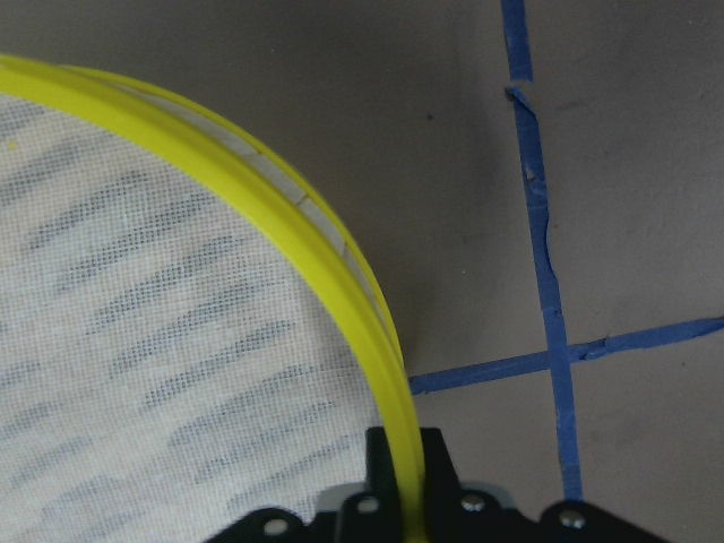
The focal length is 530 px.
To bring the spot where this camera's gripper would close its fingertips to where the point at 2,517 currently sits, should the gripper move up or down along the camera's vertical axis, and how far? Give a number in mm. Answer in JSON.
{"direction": "down", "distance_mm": 19}

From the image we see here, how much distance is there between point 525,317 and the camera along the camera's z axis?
254 mm

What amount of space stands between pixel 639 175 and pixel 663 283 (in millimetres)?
54

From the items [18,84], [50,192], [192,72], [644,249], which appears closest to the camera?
[18,84]

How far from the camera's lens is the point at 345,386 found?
0.150m

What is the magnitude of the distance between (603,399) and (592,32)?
0.174m

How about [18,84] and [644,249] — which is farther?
[644,249]

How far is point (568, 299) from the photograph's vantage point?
0.253 m

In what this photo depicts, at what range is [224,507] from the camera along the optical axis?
0.532 ft

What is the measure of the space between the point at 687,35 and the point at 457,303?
0.509 ft

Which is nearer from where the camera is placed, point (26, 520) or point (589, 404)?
point (26, 520)

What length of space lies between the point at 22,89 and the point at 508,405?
0.237 metres

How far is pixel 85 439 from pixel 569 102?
0.228m

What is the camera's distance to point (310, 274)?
0.113 meters

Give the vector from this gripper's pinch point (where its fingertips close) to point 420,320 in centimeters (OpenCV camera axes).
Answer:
(1.5, -3.4, 9.3)

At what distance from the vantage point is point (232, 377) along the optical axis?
150mm

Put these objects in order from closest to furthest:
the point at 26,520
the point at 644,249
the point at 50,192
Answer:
the point at 50,192 → the point at 26,520 → the point at 644,249

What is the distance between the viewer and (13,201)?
13.7cm

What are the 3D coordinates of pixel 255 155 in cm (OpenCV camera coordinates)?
(-2.6, -2.8, 12.7)

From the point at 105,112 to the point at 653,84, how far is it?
0.227 meters

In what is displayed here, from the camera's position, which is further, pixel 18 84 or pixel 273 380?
pixel 273 380

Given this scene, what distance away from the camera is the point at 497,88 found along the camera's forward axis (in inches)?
9.10

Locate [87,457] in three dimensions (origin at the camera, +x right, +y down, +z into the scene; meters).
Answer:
(-0.083, 0.056, 0.158)

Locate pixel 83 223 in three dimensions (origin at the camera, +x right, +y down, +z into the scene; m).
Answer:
(-0.074, -0.013, 0.139)

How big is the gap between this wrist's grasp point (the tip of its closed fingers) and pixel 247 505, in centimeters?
5.0

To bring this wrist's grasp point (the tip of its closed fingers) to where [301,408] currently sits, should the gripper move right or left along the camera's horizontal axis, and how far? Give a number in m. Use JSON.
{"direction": "left", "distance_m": 0.030}

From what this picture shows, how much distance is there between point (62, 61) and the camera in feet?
0.734
